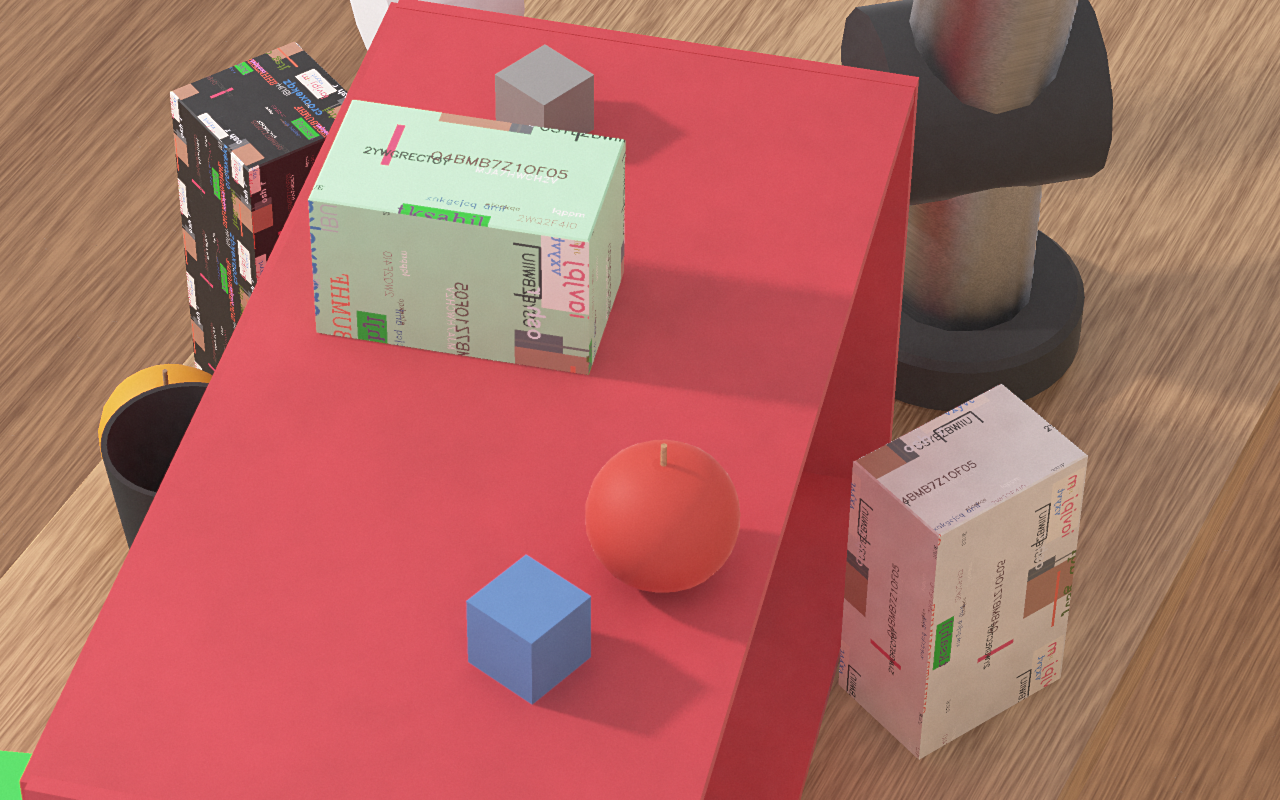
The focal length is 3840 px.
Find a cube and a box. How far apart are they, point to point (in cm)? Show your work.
Cube: at (546, 93), depth: about 172.4 cm
Box: at (960, 569), depth: about 175.3 cm
Gap across the image: about 28.6 cm
Depth gap = 175.3 - 172.4 = 2.9 cm
Straight-line distance = sqrt(gap across the image^2 + depth gap^2) = sqrt(28.6^2 + 2.9^2) = 28.7 cm
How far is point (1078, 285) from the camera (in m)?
2.031
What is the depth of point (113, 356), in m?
3.218
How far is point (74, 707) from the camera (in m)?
1.490
